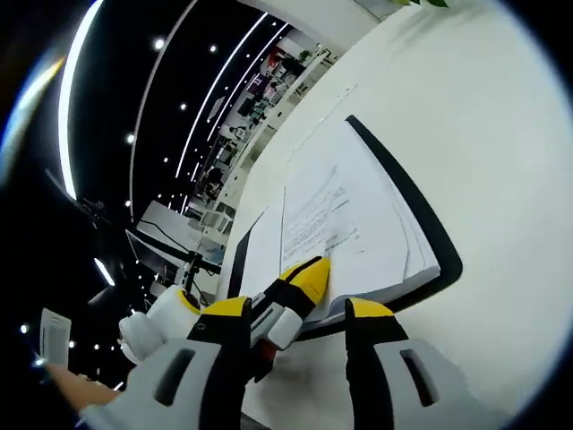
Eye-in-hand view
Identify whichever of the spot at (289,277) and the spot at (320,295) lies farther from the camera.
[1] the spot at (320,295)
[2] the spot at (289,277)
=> 2
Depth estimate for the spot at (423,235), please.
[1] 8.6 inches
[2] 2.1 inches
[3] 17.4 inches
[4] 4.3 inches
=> 4
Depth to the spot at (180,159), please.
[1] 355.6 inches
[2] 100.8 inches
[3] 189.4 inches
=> 3
